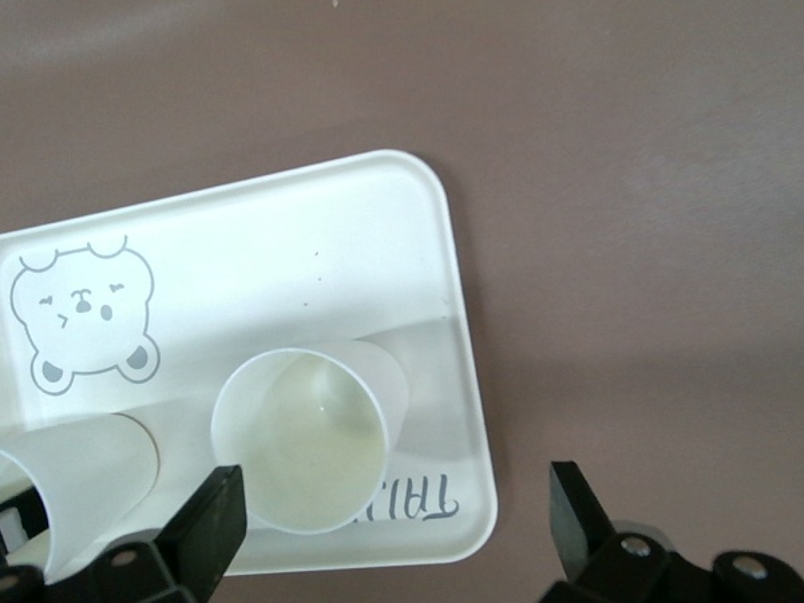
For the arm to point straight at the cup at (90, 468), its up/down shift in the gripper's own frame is 0.048 m down.
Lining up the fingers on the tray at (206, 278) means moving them 0.119 m to the left and 0.047 m up.
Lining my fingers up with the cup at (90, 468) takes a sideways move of 0.165 m to the left.
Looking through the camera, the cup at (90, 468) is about 0.266 m away.
